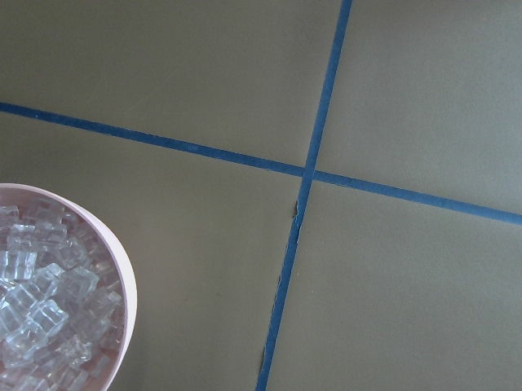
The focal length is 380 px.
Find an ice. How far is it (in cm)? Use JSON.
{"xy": [17, 264], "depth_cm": 32.6}
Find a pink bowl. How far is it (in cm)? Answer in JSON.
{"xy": [13, 193], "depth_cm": 31.0}
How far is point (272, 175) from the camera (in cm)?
38.5
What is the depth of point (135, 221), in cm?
38.7
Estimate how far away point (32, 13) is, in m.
0.40
